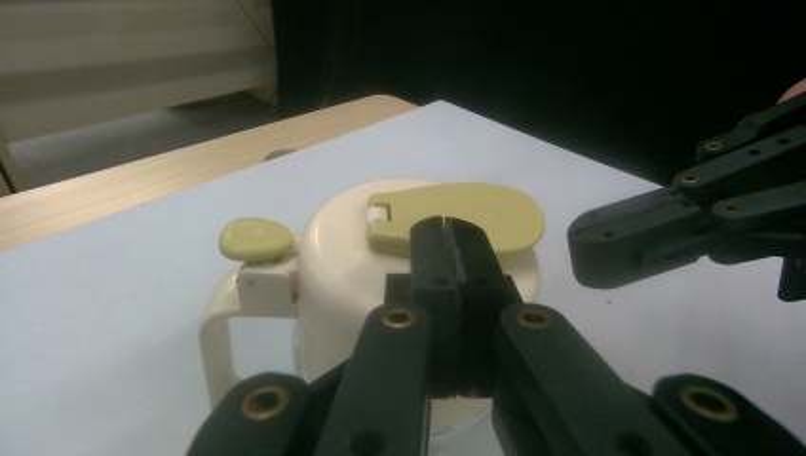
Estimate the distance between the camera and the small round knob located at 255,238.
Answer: ~12.4 cm
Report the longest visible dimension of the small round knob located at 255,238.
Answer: ~2.2 cm
